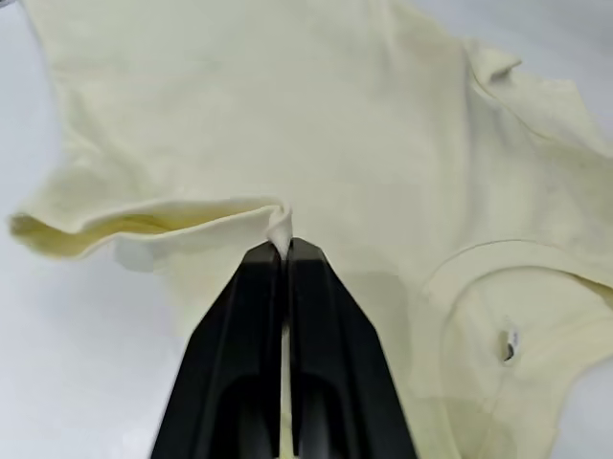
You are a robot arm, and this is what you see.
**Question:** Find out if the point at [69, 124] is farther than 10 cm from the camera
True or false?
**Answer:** True.

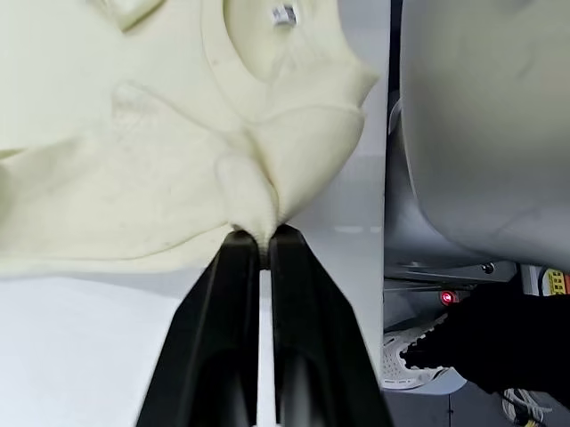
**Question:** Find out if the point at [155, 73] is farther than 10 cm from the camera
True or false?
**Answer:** True.

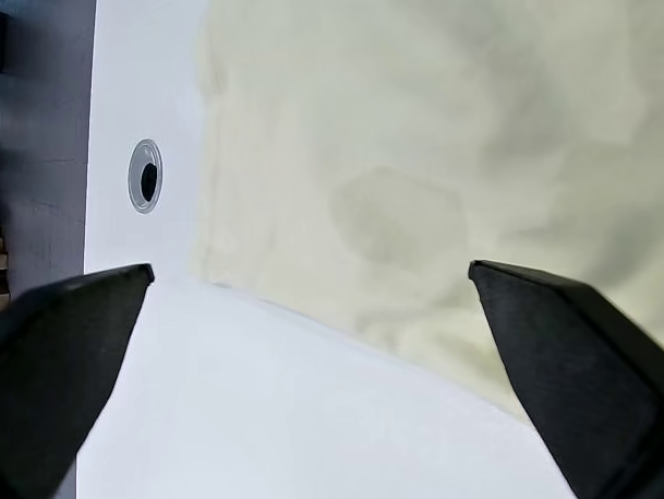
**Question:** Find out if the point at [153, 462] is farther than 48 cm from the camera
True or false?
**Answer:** False.

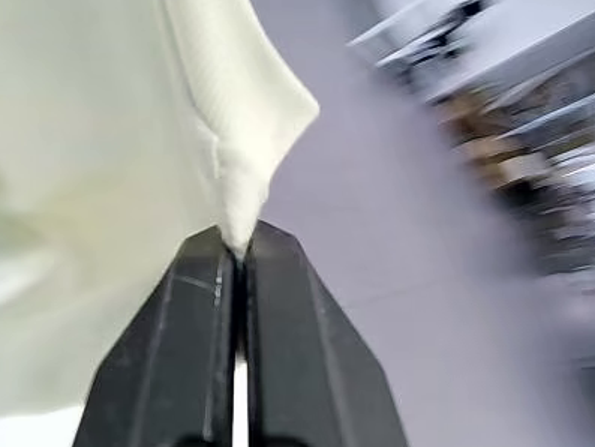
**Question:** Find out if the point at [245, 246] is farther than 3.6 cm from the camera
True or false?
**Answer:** True.

